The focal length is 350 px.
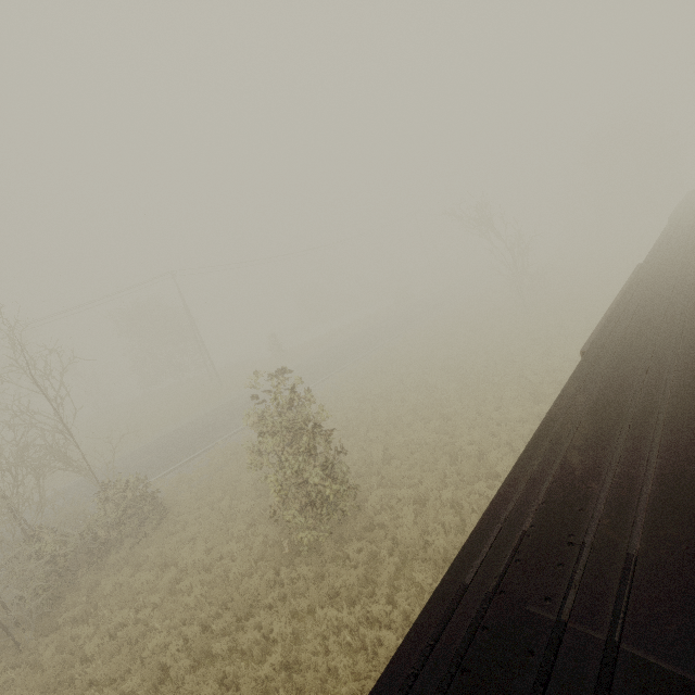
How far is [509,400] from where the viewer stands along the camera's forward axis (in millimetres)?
16078

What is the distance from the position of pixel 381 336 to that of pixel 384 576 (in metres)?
26.2

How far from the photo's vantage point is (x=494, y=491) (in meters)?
10.8

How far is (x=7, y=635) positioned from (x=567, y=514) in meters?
17.5

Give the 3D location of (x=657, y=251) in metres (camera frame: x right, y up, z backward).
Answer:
(10.64, 3.30, -11.93)

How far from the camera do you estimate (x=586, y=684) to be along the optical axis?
209 cm

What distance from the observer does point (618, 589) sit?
2492 millimetres

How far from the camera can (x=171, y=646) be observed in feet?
29.6

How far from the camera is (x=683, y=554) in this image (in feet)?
8.46

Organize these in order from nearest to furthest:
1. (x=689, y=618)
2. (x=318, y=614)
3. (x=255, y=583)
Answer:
(x=689, y=618) → (x=318, y=614) → (x=255, y=583)

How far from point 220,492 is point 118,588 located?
456 centimetres

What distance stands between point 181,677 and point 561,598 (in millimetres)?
9857

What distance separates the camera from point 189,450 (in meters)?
21.7

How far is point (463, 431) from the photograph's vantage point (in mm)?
14570

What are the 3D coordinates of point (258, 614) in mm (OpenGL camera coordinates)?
(-2429, -7318, -9539)

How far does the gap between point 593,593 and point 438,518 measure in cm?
883

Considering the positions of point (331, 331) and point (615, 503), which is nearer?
point (615, 503)

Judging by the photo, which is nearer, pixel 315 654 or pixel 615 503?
pixel 615 503

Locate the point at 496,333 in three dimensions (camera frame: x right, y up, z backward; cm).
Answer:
(1079, 98, -2511)

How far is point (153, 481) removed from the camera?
19094 mm

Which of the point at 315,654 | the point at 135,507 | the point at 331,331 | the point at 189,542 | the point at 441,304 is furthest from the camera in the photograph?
the point at 331,331

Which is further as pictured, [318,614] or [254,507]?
[254,507]
